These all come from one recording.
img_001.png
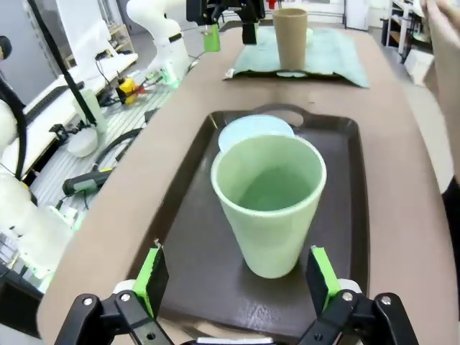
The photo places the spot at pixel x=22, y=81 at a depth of 6 feet.
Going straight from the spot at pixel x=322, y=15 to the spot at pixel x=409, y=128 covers 13 feet.
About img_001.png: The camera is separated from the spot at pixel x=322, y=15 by 11 feet.
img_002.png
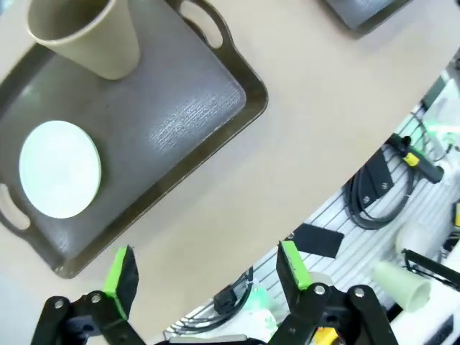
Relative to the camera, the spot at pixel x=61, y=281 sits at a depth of 1 foot.
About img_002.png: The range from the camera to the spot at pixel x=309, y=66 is 1 foot.
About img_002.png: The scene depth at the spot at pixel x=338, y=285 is 2 feet.
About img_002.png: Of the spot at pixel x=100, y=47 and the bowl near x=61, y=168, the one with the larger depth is the bowl near x=61, y=168.
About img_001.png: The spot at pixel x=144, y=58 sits 11 feet from the camera.
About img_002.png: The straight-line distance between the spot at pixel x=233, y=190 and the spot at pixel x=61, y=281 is 1 foot.
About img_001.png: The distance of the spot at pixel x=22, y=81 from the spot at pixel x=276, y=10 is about 9 feet.
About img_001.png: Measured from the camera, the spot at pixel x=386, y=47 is 9 feet away.
